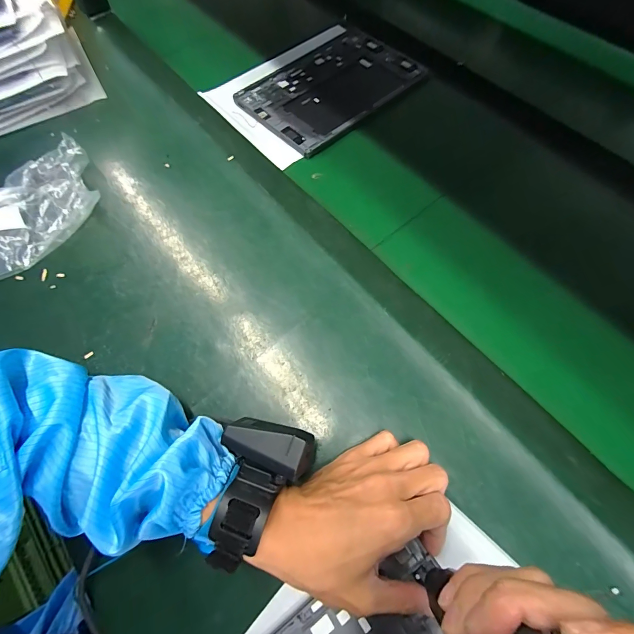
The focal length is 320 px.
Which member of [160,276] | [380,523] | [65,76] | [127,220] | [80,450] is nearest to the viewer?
[380,523]

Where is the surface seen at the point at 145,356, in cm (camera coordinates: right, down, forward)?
(-17.5, 4.0, 33.1)

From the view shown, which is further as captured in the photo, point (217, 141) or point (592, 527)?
point (217, 141)

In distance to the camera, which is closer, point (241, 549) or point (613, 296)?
point (241, 549)

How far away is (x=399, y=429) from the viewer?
290 millimetres

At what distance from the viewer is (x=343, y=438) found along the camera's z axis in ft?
0.951

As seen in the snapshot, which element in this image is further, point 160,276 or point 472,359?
point 160,276

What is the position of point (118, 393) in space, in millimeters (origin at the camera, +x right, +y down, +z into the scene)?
(-166, 64, 271)

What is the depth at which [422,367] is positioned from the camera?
0.307 m

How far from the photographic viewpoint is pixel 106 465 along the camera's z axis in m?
0.225

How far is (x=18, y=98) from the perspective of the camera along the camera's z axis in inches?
17.49

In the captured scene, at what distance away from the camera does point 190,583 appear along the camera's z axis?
263 millimetres

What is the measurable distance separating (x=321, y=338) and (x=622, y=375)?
301 mm

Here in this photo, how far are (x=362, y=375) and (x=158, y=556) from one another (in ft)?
0.754

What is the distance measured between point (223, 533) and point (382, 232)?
327 mm

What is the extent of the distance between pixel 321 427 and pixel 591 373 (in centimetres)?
28.0

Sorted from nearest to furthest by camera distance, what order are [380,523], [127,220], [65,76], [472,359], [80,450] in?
[380,523] < [80,450] < [472,359] < [127,220] < [65,76]

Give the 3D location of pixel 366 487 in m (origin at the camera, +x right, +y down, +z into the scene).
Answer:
(0.035, 0.121, 0.231)

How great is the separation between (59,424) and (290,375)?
17.9 centimetres

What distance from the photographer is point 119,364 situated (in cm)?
32.8

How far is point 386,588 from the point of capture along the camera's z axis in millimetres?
224

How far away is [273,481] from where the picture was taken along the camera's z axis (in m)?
0.243

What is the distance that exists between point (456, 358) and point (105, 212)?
451mm
